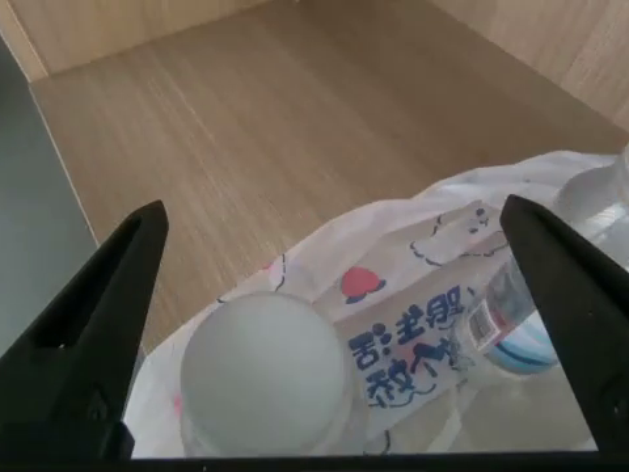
Need the closer of the surface at (465, 367) and the surface at (228, 39) to the camera.
(A) the surface at (228, 39)
(B) the surface at (465, 367)
Answer: B
How far back is the surface at (383, 125) relative to the surface at (423, 363), as seen by the camera?
(A) 89 mm
(B) 25 mm
(C) 47 mm
Answer: A
If you stretched a string from the surface at (228, 39) straight to the surface at (465, 367), how long would it be?
(A) 177 mm
(B) 843 mm
(C) 386 mm
Answer: C
